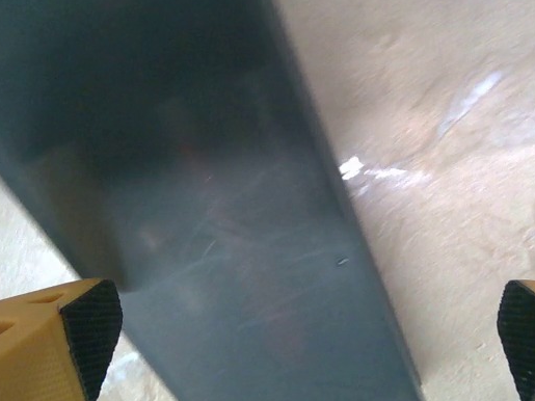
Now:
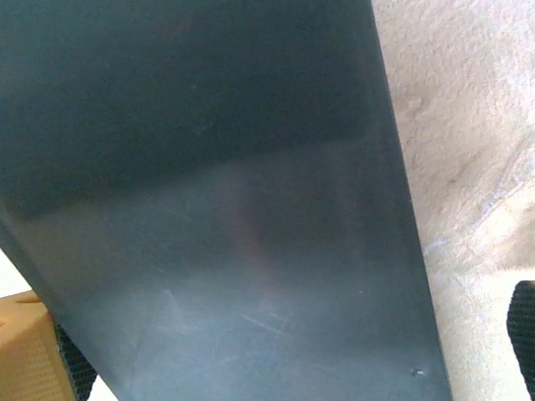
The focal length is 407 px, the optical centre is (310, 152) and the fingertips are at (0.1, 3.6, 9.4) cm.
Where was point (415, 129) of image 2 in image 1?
[386, 60]
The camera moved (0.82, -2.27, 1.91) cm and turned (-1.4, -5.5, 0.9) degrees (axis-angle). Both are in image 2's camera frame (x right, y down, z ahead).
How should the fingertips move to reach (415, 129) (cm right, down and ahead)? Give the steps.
Match in image 1: (386, 60)
Lens distortion: small
Without the rotation = (386, 60) rotated by (1.4, 5.5, -0.9) degrees = (426, 46)
Parallax in y = 46 - 129 = -83 px
Pixels from centre = 46 - 152 = -106 px
Depth = (focal length * move down - pixels from centre * move ahead) / parallax = (407 * (-2.27) - (-106) * 1.91) / (-83) = (-923.89 - (-202.46)) / (-83) = -721.43 / (-83) = 8.7 cm
Right of the camera = (x - centre x) * depth / focal length = (415 - 310) * 8.7 / 407 = 2.2 cm
Down from the camera = (y - centre y) * depth / focal length = (129 - 152) * 8.7 / 407 = -0.5 cm
Offset = (right, down, depth) - fingertips = (2.2, -0.5, 8.7) - (0.1, 3.6, 9.4) = (2.1, -4.1, -0.7) cm
If I closed now, would that point be between the fingertips? no
